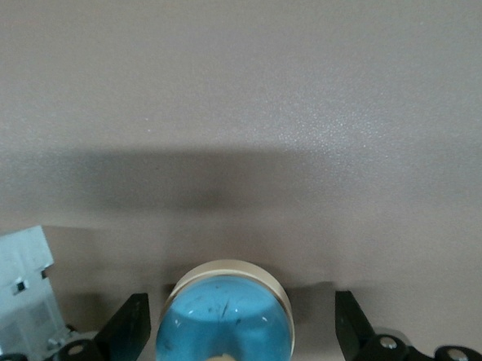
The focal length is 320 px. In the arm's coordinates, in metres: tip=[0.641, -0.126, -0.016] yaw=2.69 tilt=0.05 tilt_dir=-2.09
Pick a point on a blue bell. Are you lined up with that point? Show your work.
Blue bell: pixel (224, 325)
Going straight down, the gripper lands at: (242, 297)
Offset right in the picture ≈ -0.004 m
Offset up in the picture ≈ 0.007 m, after correcting for the viewing angle (in raw pixels, the point is below the landing spot)
Picture right, in the arm's axes = (cos(yaw), sin(yaw)) = (cos(2.69), sin(2.69)) = (-0.900, 0.436)
Picture up, in the arm's axes = (-sin(yaw), cos(yaw)) = (-0.436, -0.900)
Move = offset right * picture right + offset up * picture up = -0.004 * (-0.900, 0.436) + 0.007 * (-0.436, -0.900) = (0.001, -0.008) m
Target = tip + move = (0.641, -0.126) + (0.001, -0.008) = (0.642, -0.134) m
Length of the move = sqrt(0.001^2 + (-0.008)^2) = 0.008 m
Lined up (within 0.02 m)? 0.008 < 0.02, so yes
